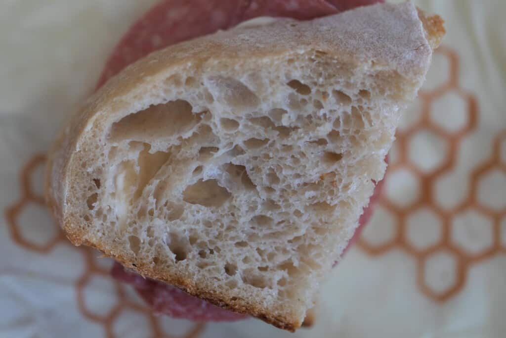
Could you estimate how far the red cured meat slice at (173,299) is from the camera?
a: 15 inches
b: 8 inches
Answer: b: 8 inches
